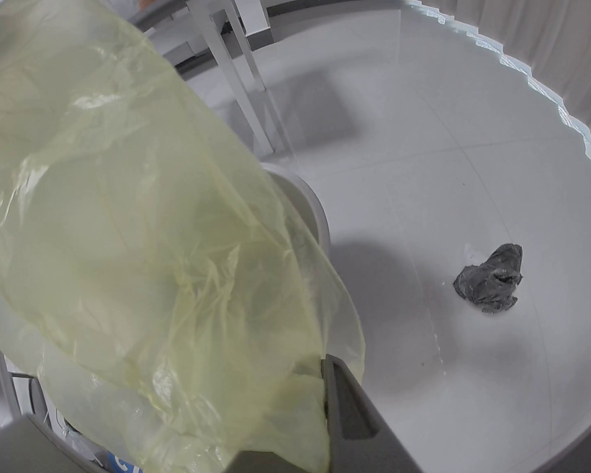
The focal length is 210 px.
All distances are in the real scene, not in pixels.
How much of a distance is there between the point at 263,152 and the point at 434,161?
0.46m

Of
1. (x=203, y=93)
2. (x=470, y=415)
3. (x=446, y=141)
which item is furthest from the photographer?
(x=203, y=93)

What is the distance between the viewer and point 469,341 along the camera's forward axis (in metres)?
0.30

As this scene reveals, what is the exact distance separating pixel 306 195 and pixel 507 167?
592mm

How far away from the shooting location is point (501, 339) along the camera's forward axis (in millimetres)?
273

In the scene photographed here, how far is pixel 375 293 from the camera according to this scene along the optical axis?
0.38 m

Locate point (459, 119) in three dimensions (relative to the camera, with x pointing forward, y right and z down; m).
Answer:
(0.479, 0.476, -0.361)

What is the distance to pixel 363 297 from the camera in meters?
0.39

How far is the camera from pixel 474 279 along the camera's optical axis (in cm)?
25.9

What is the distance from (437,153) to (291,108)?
0.47 meters

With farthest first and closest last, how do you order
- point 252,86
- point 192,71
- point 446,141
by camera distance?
point 192,71, point 252,86, point 446,141

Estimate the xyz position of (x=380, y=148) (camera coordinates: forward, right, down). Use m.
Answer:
(0.503, 0.215, -0.232)

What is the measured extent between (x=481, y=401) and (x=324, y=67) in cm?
113.7

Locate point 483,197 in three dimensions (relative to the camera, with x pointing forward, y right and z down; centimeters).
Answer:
(38.4, 43.7, -9.9)

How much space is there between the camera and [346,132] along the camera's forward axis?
0.55 meters

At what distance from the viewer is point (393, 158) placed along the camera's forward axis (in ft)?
1.58

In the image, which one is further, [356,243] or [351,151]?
[351,151]

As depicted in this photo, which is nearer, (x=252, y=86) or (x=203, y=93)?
(x=252, y=86)

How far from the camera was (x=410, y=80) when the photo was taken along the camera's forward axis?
58.9 centimetres

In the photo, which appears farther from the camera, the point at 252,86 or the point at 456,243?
the point at 252,86

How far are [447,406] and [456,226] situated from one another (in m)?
0.37

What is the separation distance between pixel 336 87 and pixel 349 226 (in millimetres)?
537

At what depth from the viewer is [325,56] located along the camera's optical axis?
76.3 cm
